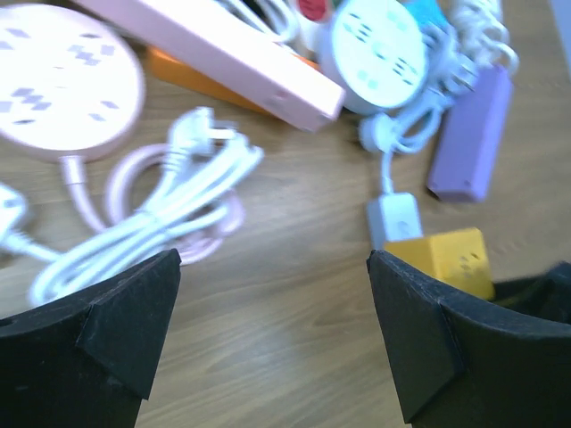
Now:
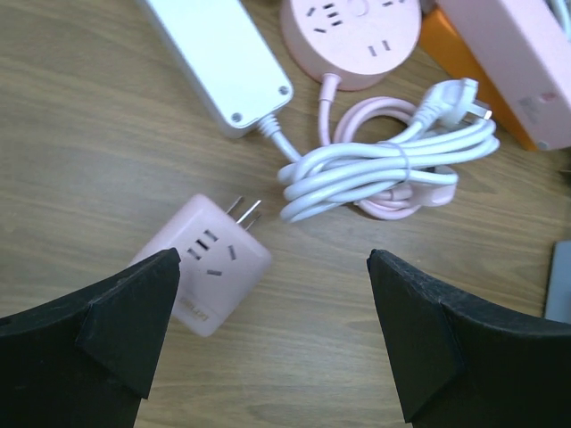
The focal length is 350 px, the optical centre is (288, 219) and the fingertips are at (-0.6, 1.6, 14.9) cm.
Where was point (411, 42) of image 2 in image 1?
[136, 90]
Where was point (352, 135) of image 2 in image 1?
[120, 204]
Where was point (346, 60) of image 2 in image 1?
[72, 138]
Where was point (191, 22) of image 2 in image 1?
out of view
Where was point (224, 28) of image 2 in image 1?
out of view
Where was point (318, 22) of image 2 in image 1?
[19, 114]
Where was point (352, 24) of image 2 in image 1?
[61, 100]
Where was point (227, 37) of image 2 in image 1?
out of view
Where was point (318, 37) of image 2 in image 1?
[27, 129]
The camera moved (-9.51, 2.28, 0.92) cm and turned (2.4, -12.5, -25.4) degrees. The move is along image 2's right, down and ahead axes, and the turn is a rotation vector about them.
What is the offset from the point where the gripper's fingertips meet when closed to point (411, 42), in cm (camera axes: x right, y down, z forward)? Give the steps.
Match in image 1: (136, 90)
Lens distortion: small
Corrected for the turn = (136, 90) rotated by (-2.4, 12.5, 25.4) degrees = (280, 79)
Shift in x = 280 - 411 = -131 px
Pixels from centre = 280 - 288 = -8 px
Depth = (focal length * move right - pixels from centre * move ahead) / shift = (350 * (-9.51) - (-8) * 0.92) / (-131) = (-3328.5 - (-7.36)) / (-131) = -3321.14 / (-131) = 25.4 cm
Right of the camera ≈ 9.0 cm
Down from the camera ≈ -13.0 cm
From the fingertips = (right, down, depth) - fingertips = (9.0, -13.0, 25.4) - (-0.6, 1.6, 14.9) = (9.6, -14.6, 10.5) cm
Between the fingers? no
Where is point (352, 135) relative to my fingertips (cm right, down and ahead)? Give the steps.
Match in image 1: (120, 204)
Lens distortion: small
Corrected for the turn = (120, 204) rotated by (-2.4, 12.5, 25.4) degrees = (222, 169)
Shift in x = 222 - 352 = -130 px
Pixels from centre = 222 - 288 = -66 px
Depth = (focal length * move right - pixels from centre * move ahead) / shift = (350 * (-9.51) - (-66) * 0.92) / (-130) = (-3328.5 - (-60.72)) / (-130) = -3267.78 / (-130) = 25.1 cm
Right of the camera = (x - centre x) * depth / focal length = (352 - 288) * 25.1 / 350 = 4.6 cm
Down from the camera = (y - centre y) * depth / focal length = (135 - 219) * 25.1 / 350 = -6.0 cm
From the fingertips = (right, down, depth) - fingertips = (4.6, -6.0, 25.1) - (-0.6, 1.6, 14.9) = (5.2, -7.6, 10.2) cm
Between the fingers? no
